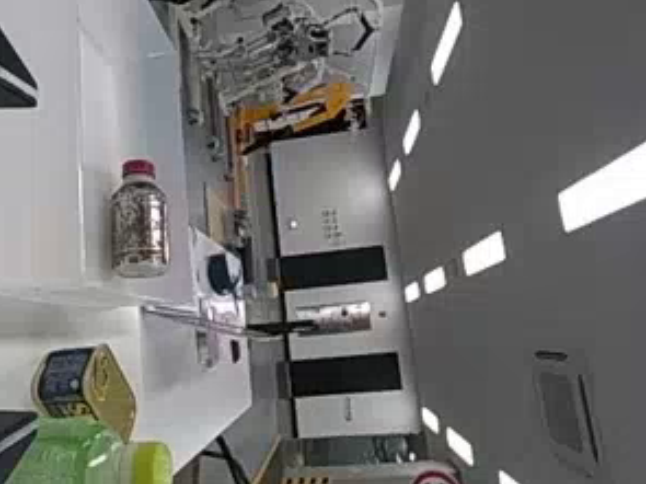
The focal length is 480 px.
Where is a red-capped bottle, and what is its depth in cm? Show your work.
Location: (143, 224)
Edges: (139, 160), (139, 277)
Span in pixels = 277 - 160 = 117 px
Actual span ≈ 13.4 cm
Distance = focal length * actual span / span in pixels = 480 * 13.4 / 117 = 55.0 cm
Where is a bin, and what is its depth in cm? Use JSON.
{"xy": [25, 198], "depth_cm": 32.4}
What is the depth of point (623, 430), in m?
2.658
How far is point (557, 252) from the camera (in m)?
3.240
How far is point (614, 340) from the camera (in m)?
2.690
